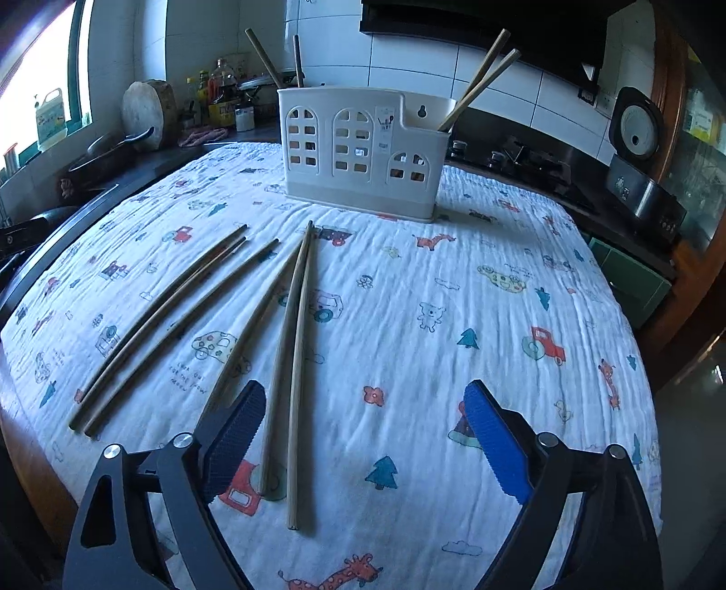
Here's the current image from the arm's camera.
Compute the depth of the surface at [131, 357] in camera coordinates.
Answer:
155 millimetres
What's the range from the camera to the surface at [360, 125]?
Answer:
240 millimetres
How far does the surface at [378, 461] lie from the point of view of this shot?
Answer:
130 millimetres
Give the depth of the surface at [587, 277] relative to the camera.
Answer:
272 millimetres
